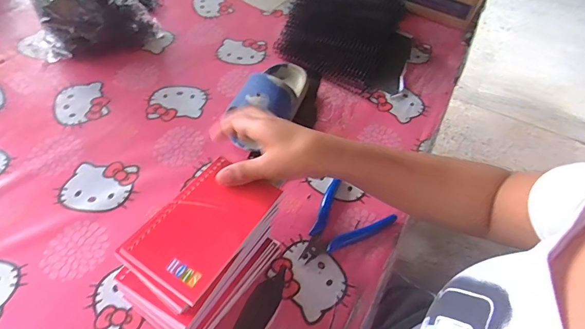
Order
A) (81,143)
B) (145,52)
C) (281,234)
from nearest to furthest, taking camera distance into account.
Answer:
(281,234) → (81,143) → (145,52)

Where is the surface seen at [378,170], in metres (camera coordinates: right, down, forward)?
(0.084, 0.006, 0.369)

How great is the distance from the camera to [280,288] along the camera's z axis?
0.39m

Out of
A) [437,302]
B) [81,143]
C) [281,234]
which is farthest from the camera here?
[81,143]

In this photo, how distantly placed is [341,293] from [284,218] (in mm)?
106

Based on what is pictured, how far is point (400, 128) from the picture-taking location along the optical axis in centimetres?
54.8

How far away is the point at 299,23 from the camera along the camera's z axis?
617 mm

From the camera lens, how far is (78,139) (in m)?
0.49

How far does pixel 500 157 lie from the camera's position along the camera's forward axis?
1708 mm

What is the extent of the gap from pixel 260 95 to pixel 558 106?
80.54 inches

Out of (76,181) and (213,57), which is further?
(213,57)

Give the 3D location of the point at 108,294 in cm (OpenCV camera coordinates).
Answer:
(-18.3, 12.9, 37.4)

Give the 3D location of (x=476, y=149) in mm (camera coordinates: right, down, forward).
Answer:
(838, -67, 1717)

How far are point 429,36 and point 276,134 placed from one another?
48.4 cm

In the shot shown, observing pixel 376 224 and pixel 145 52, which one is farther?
pixel 145 52

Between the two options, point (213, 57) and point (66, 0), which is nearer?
point (66, 0)

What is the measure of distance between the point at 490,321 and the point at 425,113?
39.1 centimetres

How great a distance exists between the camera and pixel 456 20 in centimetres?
71.3

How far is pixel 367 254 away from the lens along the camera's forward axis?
42.0 centimetres

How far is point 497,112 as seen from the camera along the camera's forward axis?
6.217 feet

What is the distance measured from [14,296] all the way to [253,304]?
9.15 inches

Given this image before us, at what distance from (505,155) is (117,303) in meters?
1.76

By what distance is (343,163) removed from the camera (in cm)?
36.0
